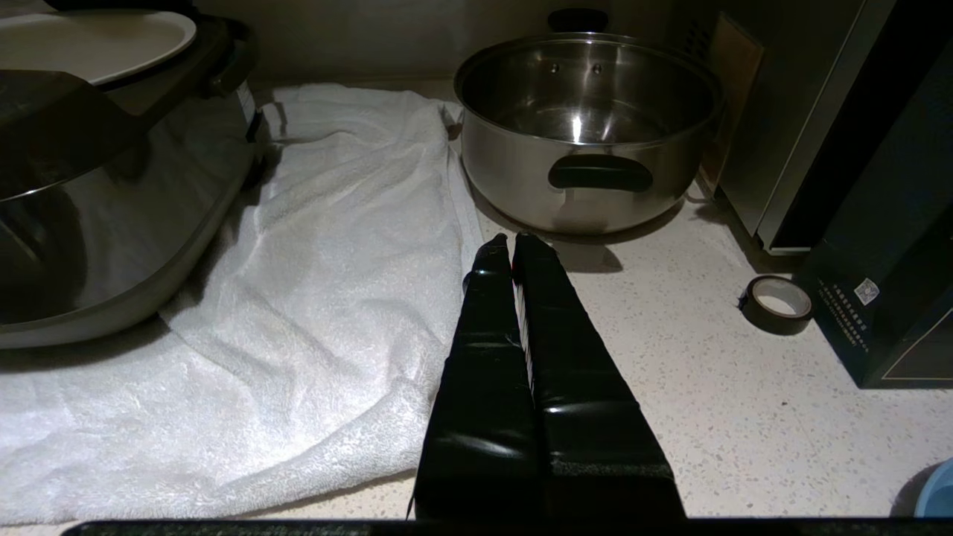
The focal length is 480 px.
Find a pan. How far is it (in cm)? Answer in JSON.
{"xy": [588, 129], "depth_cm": 55.3}
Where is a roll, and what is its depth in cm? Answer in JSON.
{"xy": [776, 302], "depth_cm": 40.0}
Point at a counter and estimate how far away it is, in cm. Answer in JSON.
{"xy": [744, 417], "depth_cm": 33.2}
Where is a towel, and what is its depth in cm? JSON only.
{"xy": [313, 297], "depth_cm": 41.0}
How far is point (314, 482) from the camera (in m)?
0.285
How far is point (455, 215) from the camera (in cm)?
48.9
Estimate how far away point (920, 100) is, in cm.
29.3
